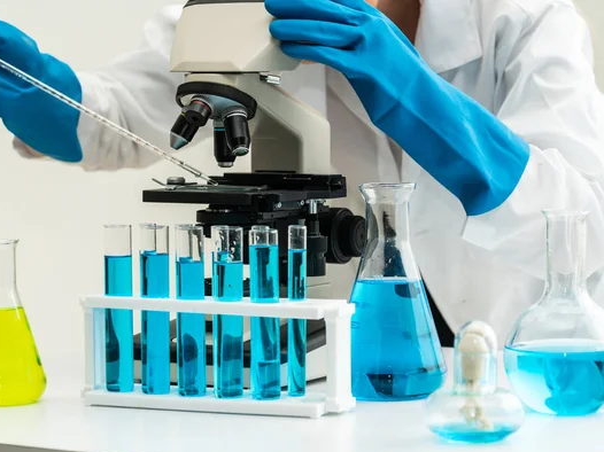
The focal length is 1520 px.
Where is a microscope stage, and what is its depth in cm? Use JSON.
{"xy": [253, 191], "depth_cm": 121.8}
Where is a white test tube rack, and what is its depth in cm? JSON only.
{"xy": [209, 402], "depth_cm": 112.7}
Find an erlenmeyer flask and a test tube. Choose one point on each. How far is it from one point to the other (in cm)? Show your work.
Erlenmeyer flask: at (392, 308), depth ≈ 115.2 cm
Test tube: at (190, 321), depth ≈ 113.8 cm
Offset in the image plane ≈ 15.3 cm
Depth offset = 115.2 - 113.8 = 1.4 cm
Distance = sqrt(offset in the image plane^2 + depth offset^2) = sqrt(15.3^2 + 1.4^2) = 15.4 cm
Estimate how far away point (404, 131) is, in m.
1.370
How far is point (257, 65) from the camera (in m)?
1.236
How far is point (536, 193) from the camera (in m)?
1.391
